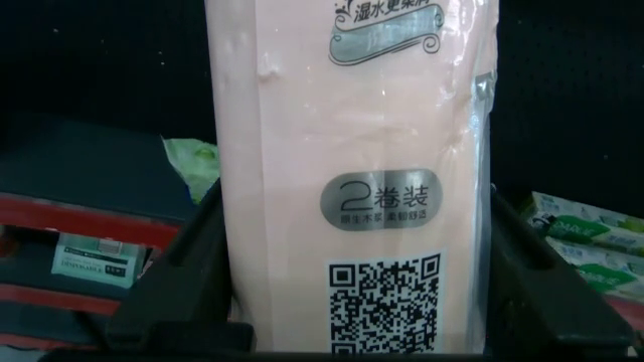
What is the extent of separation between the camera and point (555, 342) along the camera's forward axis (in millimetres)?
63

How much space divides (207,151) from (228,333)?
1.057 ft

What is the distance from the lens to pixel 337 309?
0.267ft

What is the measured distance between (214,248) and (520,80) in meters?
0.578

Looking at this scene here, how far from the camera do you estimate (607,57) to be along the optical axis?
487 millimetres

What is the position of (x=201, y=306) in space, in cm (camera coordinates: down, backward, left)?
(2.8, -7.3, 2.6)

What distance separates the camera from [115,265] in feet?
2.374

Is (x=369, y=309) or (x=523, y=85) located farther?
(x=523, y=85)

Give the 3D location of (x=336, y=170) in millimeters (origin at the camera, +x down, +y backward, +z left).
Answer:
(-2, -73, -4)

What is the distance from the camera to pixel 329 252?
7.8 centimetres

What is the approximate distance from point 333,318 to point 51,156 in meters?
0.533

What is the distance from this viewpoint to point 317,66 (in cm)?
7.0

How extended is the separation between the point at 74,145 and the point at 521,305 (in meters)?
0.570

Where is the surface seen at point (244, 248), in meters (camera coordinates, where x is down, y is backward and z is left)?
(0.017, -0.083, 0.019)

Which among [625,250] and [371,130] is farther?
[625,250]

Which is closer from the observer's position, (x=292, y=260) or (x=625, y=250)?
(x=292, y=260)

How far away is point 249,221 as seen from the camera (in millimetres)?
81

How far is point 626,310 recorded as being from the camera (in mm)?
477

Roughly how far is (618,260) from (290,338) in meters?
0.553

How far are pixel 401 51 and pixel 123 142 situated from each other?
522mm

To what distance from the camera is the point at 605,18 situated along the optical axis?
0.459 meters
